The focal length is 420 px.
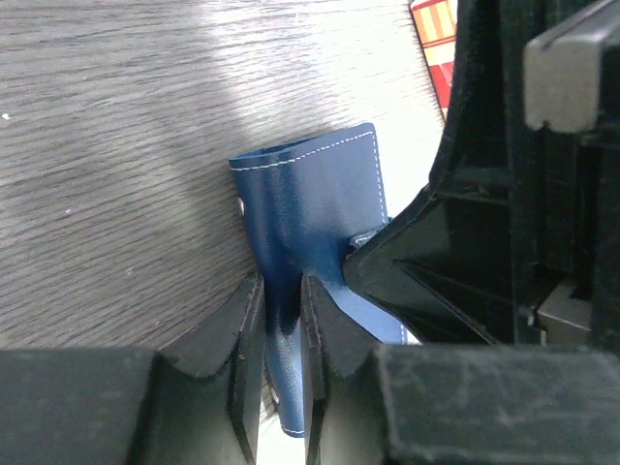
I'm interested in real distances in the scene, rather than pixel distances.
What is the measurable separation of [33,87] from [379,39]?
0.496ft

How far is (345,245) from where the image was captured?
0.536 feet

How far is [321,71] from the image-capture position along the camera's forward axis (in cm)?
17.0

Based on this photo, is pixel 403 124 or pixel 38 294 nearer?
pixel 38 294

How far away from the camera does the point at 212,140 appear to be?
0.136m

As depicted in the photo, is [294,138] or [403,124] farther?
[403,124]

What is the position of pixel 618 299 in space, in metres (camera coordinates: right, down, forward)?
(0.047, 0.010, 0.066)

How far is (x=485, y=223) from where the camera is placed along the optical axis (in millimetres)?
96

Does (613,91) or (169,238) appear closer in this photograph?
(613,91)

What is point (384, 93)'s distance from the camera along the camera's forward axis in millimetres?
203

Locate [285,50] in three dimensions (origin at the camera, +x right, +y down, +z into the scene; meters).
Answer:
(-0.009, -0.068, 0.156)

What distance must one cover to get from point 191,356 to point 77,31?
0.290ft

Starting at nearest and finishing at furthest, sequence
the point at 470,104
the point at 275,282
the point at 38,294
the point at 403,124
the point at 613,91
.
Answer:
the point at 613,91
the point at 470,104
the point at 38,294
the point at 275,282
the point at 403,124

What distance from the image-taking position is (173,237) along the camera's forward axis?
0.128 m

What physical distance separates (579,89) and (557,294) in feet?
0.144

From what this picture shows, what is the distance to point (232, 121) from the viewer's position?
0.462ft

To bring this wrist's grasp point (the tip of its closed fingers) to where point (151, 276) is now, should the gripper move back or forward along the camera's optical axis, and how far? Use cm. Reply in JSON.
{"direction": "back", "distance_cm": 2.6}

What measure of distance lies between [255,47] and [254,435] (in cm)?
12.3

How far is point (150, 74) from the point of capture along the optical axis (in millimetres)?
119

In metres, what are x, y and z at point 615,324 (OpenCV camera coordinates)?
(0.048, 0.014, 0.068)

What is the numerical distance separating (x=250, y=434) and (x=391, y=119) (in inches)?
6.44

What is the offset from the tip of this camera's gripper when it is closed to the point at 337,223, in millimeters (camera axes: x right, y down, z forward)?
(21, -22, 10)

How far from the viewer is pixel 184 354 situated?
0.257 ft

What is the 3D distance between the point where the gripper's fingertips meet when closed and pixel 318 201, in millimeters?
33

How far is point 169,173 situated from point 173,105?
2.1 cm

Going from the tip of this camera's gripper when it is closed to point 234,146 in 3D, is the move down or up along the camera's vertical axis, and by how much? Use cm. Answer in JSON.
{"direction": "up", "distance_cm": 4.8}

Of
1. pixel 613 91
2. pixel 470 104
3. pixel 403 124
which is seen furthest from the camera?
pixel 403 124
